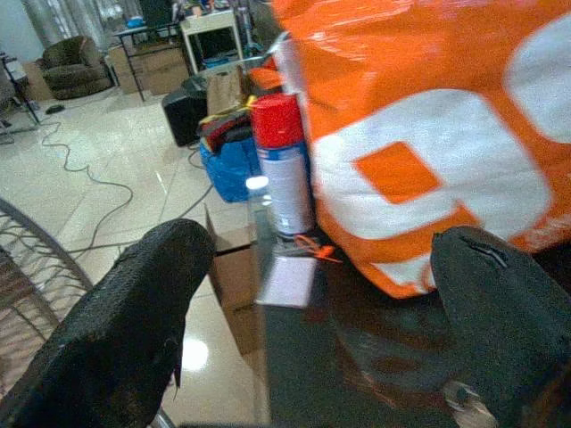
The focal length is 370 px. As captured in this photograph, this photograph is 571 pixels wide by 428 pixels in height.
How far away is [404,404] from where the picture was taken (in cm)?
31.7

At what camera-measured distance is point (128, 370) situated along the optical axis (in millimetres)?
65

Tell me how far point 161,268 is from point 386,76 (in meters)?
0.255

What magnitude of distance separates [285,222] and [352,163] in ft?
0.659

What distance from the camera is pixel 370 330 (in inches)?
15.03

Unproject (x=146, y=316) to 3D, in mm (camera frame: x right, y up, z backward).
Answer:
(-27, -19, -69)

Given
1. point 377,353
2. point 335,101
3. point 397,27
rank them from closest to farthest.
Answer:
point 397,27, point 335,101, point 377,353

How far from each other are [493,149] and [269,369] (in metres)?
0.296

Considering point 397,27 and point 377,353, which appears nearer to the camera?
point 397,27

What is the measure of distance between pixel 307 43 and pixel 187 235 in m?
0.258

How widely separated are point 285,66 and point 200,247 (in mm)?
271

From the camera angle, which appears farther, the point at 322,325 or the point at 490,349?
the point at 322,325

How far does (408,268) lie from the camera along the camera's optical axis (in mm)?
372

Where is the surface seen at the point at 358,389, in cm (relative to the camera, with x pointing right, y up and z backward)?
(6.4, -16.1, -33.7)

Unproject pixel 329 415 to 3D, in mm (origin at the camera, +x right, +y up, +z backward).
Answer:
(36, -179, -325)

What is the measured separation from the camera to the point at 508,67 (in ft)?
0.867

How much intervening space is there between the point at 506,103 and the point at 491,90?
0.018 meters

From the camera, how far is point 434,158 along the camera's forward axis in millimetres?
305

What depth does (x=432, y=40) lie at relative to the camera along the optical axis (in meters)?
0.258

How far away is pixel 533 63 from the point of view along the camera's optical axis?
263mm

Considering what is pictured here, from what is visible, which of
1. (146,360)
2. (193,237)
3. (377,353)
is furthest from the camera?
(377,353)

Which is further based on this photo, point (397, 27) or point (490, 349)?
point (397, 27)

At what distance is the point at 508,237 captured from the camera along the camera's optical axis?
0.356 m
